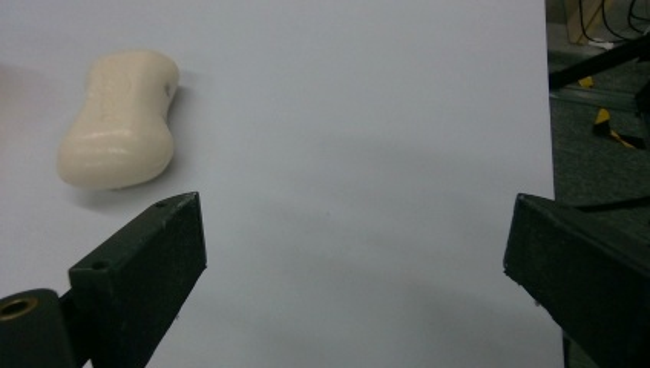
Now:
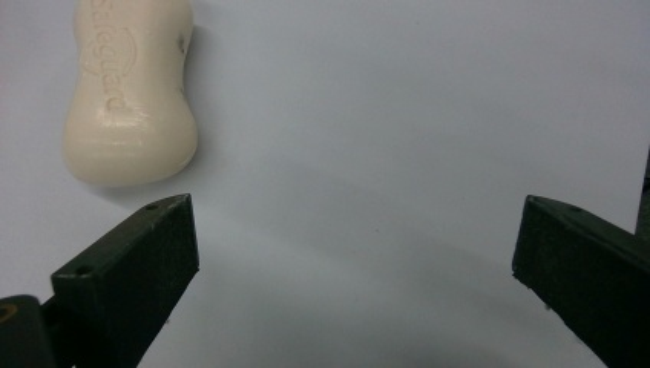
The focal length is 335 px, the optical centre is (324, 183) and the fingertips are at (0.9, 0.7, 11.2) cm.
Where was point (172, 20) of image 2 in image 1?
[161, 71]
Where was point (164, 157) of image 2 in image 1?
[144, 157]
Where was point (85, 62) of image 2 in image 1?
[89, 94]
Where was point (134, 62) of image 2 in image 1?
[127, 92]
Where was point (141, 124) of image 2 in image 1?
[127, 132]
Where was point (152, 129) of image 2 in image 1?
[135, 136]
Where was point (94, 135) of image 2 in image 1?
[86, 141]
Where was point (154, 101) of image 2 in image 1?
[140, 117]
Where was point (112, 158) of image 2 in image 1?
[99, 158]
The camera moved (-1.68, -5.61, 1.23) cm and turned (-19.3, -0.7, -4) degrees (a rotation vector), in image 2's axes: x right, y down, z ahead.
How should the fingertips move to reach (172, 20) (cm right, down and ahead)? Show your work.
Same point in image 1: (161, 71)
Lens distortion: small
Without the rotation = (161, 71) rotated by (19.3, 0.7, 4) degrees = (147, -90)
Shift in y = -90 - 20 = -110 px
Pixels from centre = -90 - 183 = -273 px
Depth = (focal length * move down - pixels from centre * move ahead) / shift = (335 * (-5.61) - (-273) * 1.23) / (-110) = (-1879.35 - (-335.79)) / (-110) = -1543.56 / (-110) = 14.0 cm
Right of the camera = (x - centre x) * depth / focal length = (172 - 324) * 14.0 / 335 = -6.4 cm
Down from the camera = (y - centre y) * depth / focal length = (20 - 183) * 14.0 / 335 = -6.8 cm
Offset = (right, down, depth) - fingertips = (-6.4, -6.8, 14.0) - (0.9, 0.7, 11.2) = (-7.3, -7.5, 2.8) cm
Between the fingers? no
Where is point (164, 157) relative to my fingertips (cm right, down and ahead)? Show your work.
Same point in image 1: (144, 157)
Lens distortion: small
Without the rotation = (144, 157) rotated by (19.3, 0.7, 4) degrees = (139, 22)
Shift in y = 22 - 157 = -135 px
Pixels from centre = 22 - 183 = -161 px
Depth = (focal length * move down - pixels from centre * move ahead) / shift = (335 * (-5.61) - (-161) * 1.23) / (-135) = (-1879.35 - (-198.03)) / (-135) = -1681.32 / (-135) = 12.5 cm
Right of the camera = (x - centre x) * depth / focal length = (164 - 324) * 12.5 / 335 = -6.0 cm
Down from the camera = (y - centre y) * depth / focal length = (157 - 183) * 12.5 / 335 = -1.0 cm
Offset = (right, down, depth) - fingertips = (-6.0, -1.0, 12.5) - (0.9, 0.7, 11.2) = (-6.9, -1.7, 1.3) cm
Between the fingers? no
